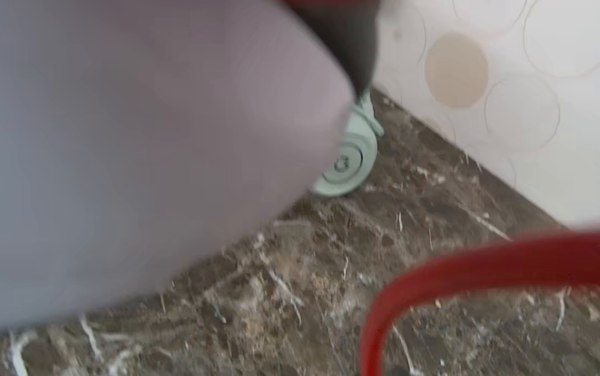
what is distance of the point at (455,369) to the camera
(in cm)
about 32.9 cm

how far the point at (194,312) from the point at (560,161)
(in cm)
about 46.7 cm

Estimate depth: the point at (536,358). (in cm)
about 33.6 cm

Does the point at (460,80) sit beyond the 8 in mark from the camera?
yes

